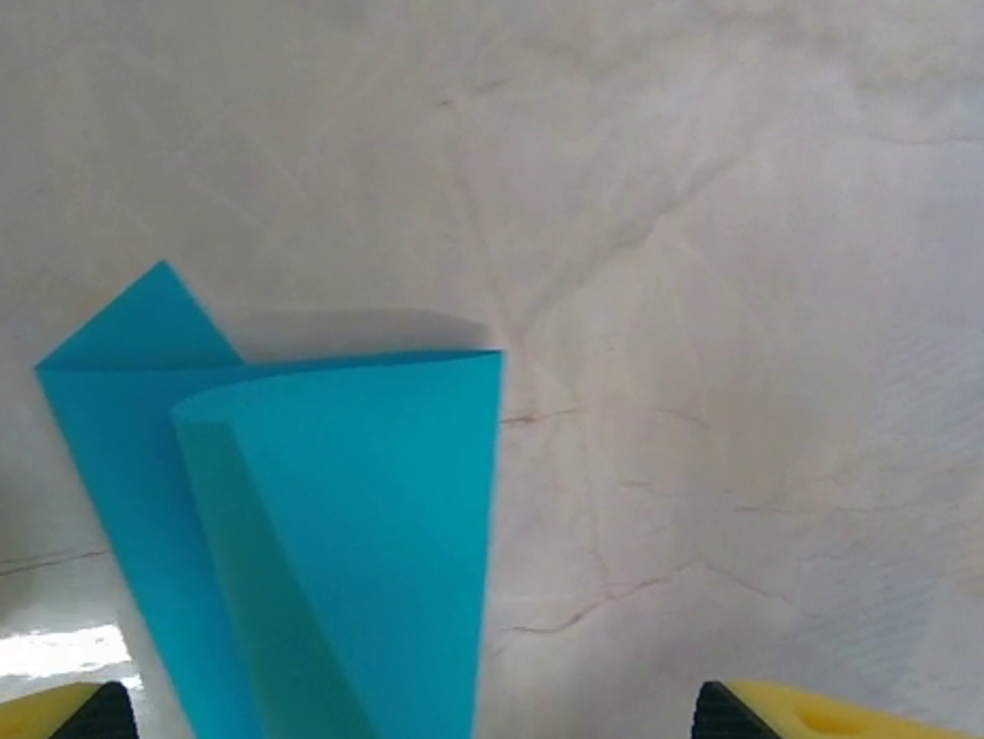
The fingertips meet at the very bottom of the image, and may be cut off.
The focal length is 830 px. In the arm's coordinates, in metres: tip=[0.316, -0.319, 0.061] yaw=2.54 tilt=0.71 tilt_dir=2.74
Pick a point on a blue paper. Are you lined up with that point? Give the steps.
Blue paper: at (293, 511)
Going straight down, the gripper lands at: (239, 589)
Offset right in the picture ≈ 0.009 m
Offset up in the picture ≈ 0.010 m
Picture right, in the arm's axes = (cos(yaw), sin(yaw)) = (cos(2.54), sin(2.54)) = (-0.824, 0.566)
Picture up, in the arm's axes = (-sin(yaw), cos(yaw)) = (-0.566, -0.824)
Move = offset right × picture right + offset up × picture up = 0.009 × (-0.824, 0.566) + 0.010 × (-0.566, -0.824) = (-0.013, -0.003) m
New position = tip + move = (0.316, -0.319) + (-0.013, -0.003) = (0.303, -0.322) m
Length of the move = √((-0.013)² + (-0.003)²) = 0.013 m
Lined up (within 0.02 m)? 0.013 < 0.02, so yes
